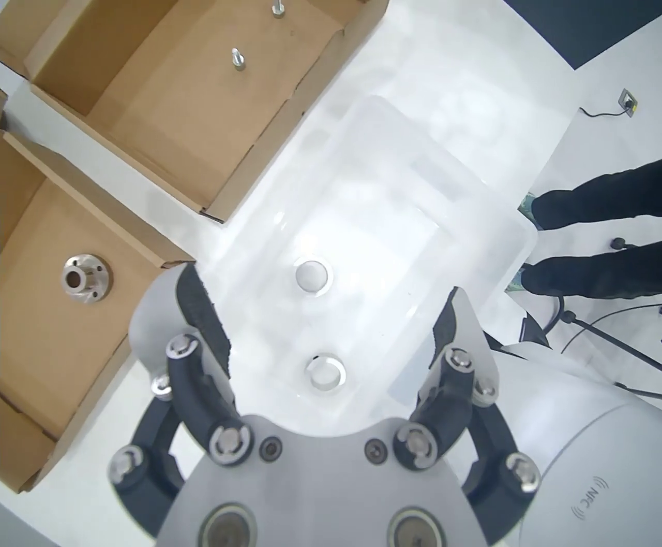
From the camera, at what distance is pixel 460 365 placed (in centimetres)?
7.9

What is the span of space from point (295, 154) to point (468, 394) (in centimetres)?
28.4

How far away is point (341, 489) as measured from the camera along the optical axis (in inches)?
2.01

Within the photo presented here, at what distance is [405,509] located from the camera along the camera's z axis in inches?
1.89

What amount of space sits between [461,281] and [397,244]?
9.6 centimetres

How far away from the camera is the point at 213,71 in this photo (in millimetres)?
266

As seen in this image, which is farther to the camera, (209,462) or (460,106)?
(460,106)

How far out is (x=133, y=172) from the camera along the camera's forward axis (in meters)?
0.270

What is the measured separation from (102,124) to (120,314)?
0.715 feet

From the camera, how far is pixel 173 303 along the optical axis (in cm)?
7.9

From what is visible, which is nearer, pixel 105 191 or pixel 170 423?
pixel 170 423

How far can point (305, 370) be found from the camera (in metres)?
0.288

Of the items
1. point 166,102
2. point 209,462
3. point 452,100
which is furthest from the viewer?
point 452,100

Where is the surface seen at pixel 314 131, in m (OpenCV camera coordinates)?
(-0.010, -0.169, 0.282)

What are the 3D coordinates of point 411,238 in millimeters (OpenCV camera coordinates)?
(108, -48, 300)

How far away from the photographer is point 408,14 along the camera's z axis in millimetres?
278

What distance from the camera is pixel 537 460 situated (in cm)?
21.3

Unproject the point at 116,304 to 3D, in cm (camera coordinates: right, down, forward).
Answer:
(-23.9, 3.2, 27.6)

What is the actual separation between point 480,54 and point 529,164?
0.503 ft

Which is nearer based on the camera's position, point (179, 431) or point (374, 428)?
point (374, 428)

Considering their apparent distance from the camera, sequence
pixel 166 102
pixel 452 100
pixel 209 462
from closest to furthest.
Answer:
pixel 209 462
pixel 166 102
pixel 452 100

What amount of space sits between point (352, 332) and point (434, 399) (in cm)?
23.0

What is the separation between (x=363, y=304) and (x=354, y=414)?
0.464 ft
